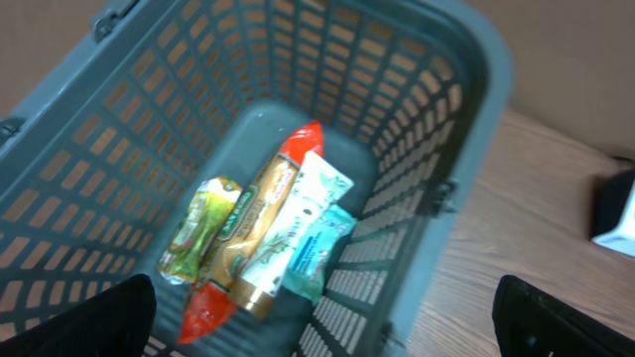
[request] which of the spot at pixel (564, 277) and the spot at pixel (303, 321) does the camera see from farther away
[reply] The spot at pixel (564, 277)
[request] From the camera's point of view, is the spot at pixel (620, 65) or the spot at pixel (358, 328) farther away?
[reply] The spot at pixel (620, 65)
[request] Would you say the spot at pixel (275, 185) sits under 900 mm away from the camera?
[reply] Yes
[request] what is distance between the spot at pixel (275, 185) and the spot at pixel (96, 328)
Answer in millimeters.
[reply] 347 mm
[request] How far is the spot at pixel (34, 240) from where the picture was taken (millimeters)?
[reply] 259 mm
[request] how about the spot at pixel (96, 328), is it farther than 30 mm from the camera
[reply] Yes
